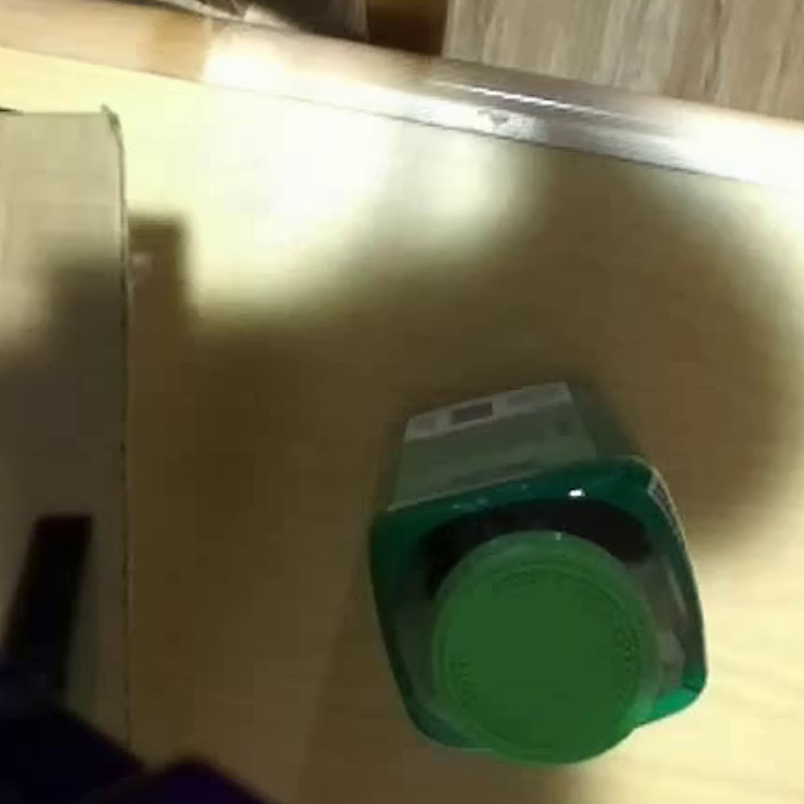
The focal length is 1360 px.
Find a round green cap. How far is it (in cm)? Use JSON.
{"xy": [544, 622], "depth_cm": 34.1}
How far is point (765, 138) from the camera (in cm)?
50.5
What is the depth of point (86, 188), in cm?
27.6
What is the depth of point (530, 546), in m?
0.344
